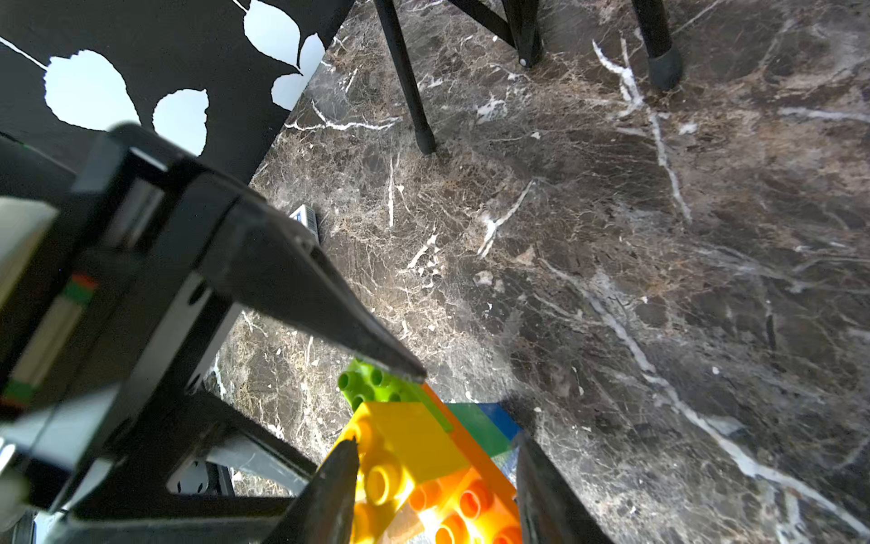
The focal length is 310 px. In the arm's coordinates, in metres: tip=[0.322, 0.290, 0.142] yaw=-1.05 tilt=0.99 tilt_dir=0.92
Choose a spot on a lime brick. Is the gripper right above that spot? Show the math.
Lime brick: pixel (371, 383)
Going straight down, the gripper lands at: (467, 449)
Error right in the image ≈ -0.051 m
Error up in the image ≈ 0.024 m
Image right, in the arm's axes = (cos(yaw), sin(yaw)) = (cos(-1.05), sin(-1.05)) = (0.498, -0.867)
Image up, in the arm's axes = (-sin(yaw), cos(yaw)) = (0.867, 0.498)
Move = error right · image right + error up · image up = -0.051 · (0.498, -0.867) + 0.024 · (0.867, 0.498) = (-0.005, 0.056) m
New position = tip + move = (0.322, 0.290) + (-0.005, 0.056) = (0.317, 0.346) m
Length of the move = √((-0.005)² + 0.056²) = 0.056 m
Lined up (within 0.02 m)? 0.056 ≥ 0.02, so no
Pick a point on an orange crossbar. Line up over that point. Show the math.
Orange crossbar: pixel (471, 509)
Going straight down, the gripper lands at: (467, 449)
Error right in the image ≈ 0.000 m
Error up in the image ≈ -0.018 m
Image right, in the arm's axes = (cos(yaw), sin(yaw)) = (cos(-1.05), sin(-1.05)) = (0.498, -0.867)
Image up, in the arm's axes = (-sin(yaw), cos(yaw)) = (0.867, 0.498)
Move = error right · image right + error up · image up = 0.000 · (0.498, -0.867) + (-0.018) · (0.867, 0.498) = (-0.016, -0.009) m
New position = tip + move = (0.322, 0.290) + (-0.016, -0.009) = (0.306, 0.281) m
Length of the move = √((-0.016)² + (-0.009)²) = 0.018 m
Lined up already (within 0.02 m)? 0.018 < 0.02, so yes
